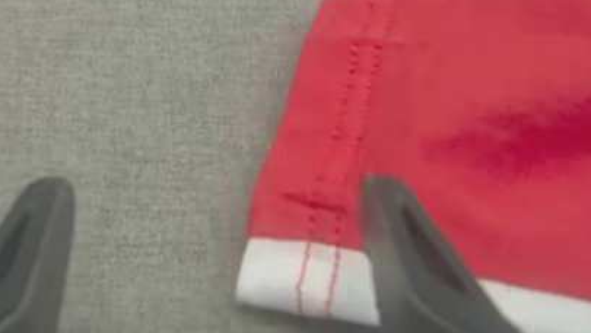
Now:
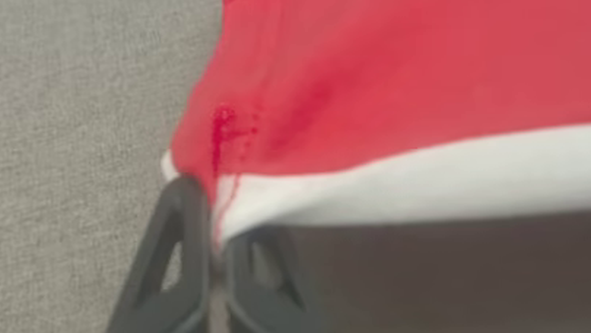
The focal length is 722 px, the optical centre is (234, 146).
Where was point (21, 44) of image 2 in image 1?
out of view
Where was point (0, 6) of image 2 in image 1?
out of view
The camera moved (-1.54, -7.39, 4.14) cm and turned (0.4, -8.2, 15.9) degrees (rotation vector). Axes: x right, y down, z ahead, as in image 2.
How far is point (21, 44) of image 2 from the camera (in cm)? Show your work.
In image 1: out of view, so can't triangulate
Depth by eye ≈ 24.1 cm
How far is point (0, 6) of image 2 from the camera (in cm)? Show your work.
In image 1: out of view, so can't triangulate
Depth by eye ≈ 26.7 cm
